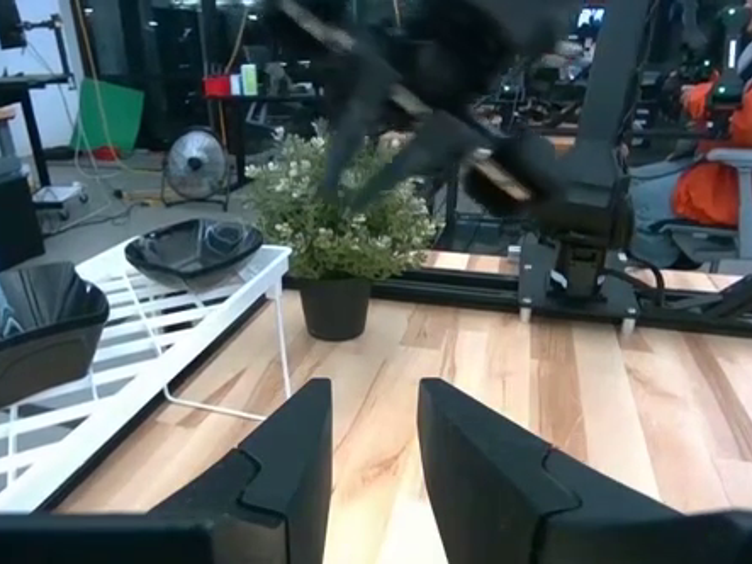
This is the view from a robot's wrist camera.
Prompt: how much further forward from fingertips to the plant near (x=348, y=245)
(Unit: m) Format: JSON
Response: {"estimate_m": 0.393}

